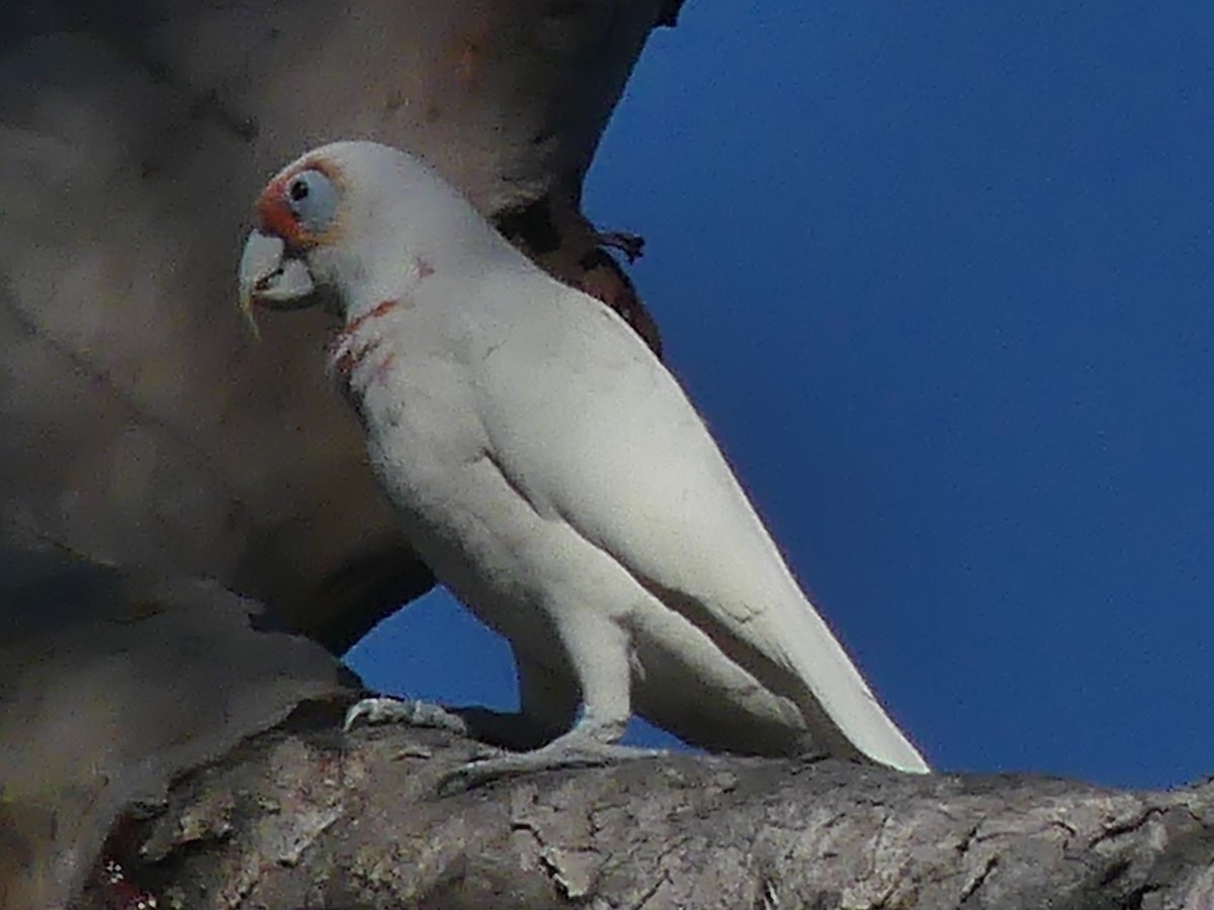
[request] depth from camera for the white cockatoo
(1) 0.71 meters
(2) 0.23 meters
(3) 0.41 meters
(4) 1.24 meters
[reply] (4) 1.24 meters
[request] What is the distance between the camera and the spot at pixel column 729, row 688?
(1) 4.66 meters
(2) 1.26 meters
(3) 0.65 meters
(4) 2.42 meters
[reply] (2) 1.26 meters
[request] Given 2.6 meters, is the spot at pixel column 258, row 691 nearer the camera than that?
(1) Yes
(2) No
[reply] (1) Yes
[request] Can you measure the white cockatoo near column 556, row 477 to the spot at pixel column 729, row 688?
(1) 0.20 meters
(2) 0.11 meters
[reply] (2) 0.11 meters
[request] How far are the spot at pixel column 258, row 691 and the spot at pixel column 376, row 220 from each other?
(1) 0.45 meters
(2) 0.90 meters
(3) 1.82 meters
(4) 0.22 meters
[reply] (4) 0.22 meters
[request] Tell me how far into the scene the spot at pixel column 691, row 611 sits, measured from the camera.
(1) 0.12 meters
(2) 0.57 meters
(3) 1.24 meters
(4) 0.26 meters
[reply] (3) 1.24 meters
[request] Taking 2 meters as the threshold, is the spot at pixel column 376, row 220 beyond it from the camera?
(1) Yes
(2) No
[reply] (2) No
